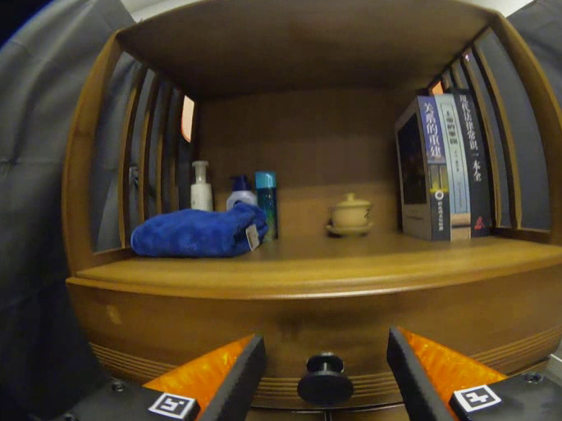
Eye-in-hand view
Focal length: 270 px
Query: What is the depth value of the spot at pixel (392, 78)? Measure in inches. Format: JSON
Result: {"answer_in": 19.6}
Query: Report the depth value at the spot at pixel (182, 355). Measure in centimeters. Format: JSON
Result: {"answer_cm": 21.2}
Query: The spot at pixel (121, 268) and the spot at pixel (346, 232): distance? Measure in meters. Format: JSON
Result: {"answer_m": 0.372}
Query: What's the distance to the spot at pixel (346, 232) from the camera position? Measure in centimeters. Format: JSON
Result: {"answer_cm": 47.5}
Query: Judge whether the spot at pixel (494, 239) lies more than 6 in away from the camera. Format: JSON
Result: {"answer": true}
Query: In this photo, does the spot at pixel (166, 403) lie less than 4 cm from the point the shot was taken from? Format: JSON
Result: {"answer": false}
